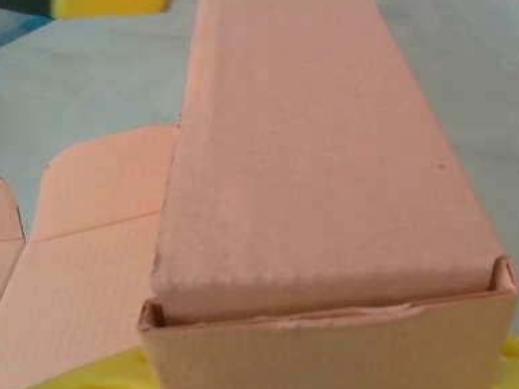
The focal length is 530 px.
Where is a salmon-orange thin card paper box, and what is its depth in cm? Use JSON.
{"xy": [325, 324], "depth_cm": 5.5}
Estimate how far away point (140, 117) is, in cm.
50.5
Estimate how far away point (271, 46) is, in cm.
9.6
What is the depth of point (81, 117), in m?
0.53
